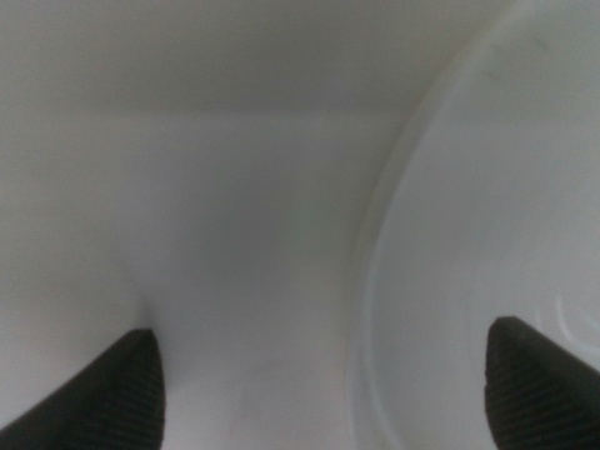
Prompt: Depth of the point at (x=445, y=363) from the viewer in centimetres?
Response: 13.3

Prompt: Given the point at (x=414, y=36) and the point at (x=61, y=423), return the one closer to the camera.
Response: point at (x=61, y=423)

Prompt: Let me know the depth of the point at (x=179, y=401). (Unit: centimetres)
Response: 11.6

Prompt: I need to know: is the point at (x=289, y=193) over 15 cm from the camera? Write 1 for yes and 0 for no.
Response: 0

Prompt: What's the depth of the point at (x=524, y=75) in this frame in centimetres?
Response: 12.1

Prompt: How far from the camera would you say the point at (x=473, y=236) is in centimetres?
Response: 12.5

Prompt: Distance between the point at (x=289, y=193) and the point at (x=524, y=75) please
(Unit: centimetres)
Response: 5.7

